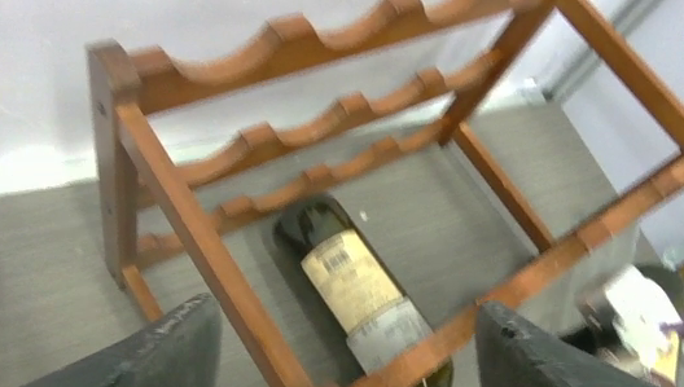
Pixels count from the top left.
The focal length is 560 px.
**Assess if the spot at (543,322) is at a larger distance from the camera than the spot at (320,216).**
Yes.

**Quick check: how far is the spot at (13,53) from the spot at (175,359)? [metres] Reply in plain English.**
roughly 0.405 m

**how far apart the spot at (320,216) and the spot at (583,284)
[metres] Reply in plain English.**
Estimated: 0.325 m.

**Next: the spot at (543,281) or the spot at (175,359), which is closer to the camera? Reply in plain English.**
The spot at (175,359), by the look of it.

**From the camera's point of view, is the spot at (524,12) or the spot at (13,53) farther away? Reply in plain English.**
Looks like the spot at (524,12).

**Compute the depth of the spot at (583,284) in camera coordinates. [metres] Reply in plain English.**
That's 0.624 m.

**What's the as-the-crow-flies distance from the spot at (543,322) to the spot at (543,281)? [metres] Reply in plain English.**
About 0.313 m apart.

